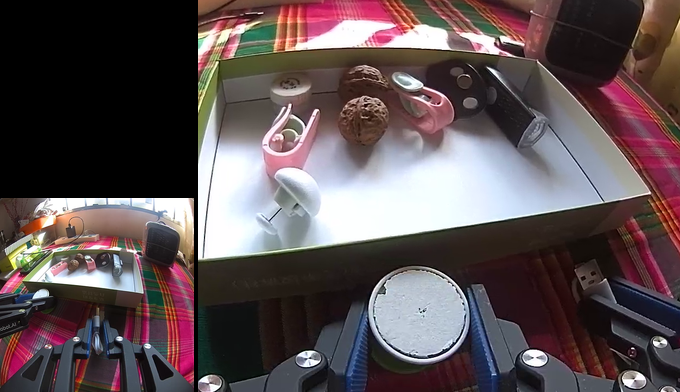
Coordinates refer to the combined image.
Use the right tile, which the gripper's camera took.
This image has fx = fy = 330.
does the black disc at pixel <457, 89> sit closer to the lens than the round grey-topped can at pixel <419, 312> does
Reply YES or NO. NO
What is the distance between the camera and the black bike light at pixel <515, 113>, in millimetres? The black bike light at pixel <515, 113> sits about 216 millimetres away.
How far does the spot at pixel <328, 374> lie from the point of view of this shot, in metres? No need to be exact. Roughly 0.07 metres from the viewpoint.
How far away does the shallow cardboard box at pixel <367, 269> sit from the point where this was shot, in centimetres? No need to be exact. Close to 12 centimetres.
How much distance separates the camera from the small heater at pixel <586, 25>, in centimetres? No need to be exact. I'd estimate 28 centimetres.
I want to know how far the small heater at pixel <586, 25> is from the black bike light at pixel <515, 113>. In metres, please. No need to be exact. I get 0.16 metres.
